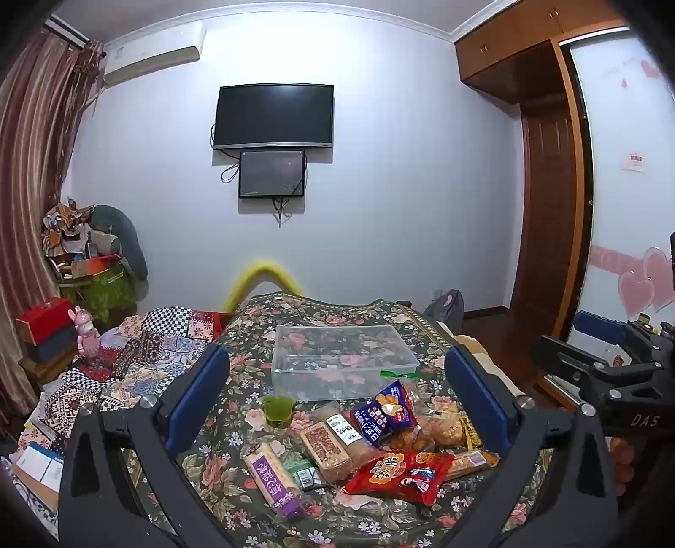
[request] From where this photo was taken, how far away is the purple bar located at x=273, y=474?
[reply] 23.6 cm
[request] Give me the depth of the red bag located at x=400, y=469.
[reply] 24.8 cm
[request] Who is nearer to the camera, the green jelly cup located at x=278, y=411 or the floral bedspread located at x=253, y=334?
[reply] The green jelly cup
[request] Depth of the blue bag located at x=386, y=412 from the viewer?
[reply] 32.1 cm
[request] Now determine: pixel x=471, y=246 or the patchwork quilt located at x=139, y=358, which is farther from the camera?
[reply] Pixel x=471, y=246
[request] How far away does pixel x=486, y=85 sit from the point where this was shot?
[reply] 144.0 cm
